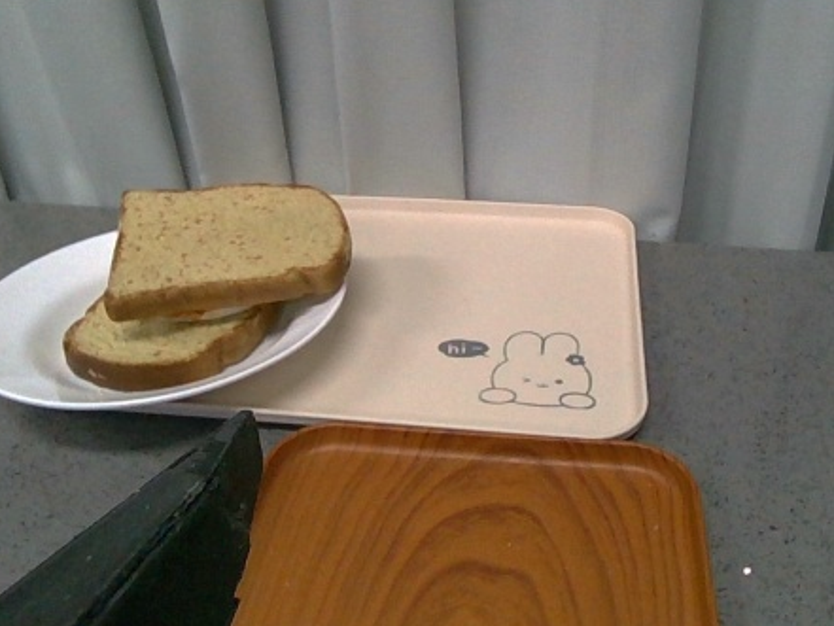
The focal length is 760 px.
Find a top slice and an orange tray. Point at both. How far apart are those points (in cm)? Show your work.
Top slice: pixel (225, 246), depth ≈ 45.8 cm
Orange tray: pixel (428, 564), depth ≈ 35.3 cm
Offset across the image ≈ 20.1 cm
Depth offset = 45.8 - 35.3 = 10.5 cm
Straight-line distance = √(offset across the image² + depth offset²) = √(20.1² + 10.5²) = 22.7 cm
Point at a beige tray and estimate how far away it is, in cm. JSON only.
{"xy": [490, 316], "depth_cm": 52.5}
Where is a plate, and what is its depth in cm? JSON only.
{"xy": [8, 341], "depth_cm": 45.3}
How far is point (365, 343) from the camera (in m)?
0.50
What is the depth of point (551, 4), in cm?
53.4
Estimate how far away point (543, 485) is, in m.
0.39
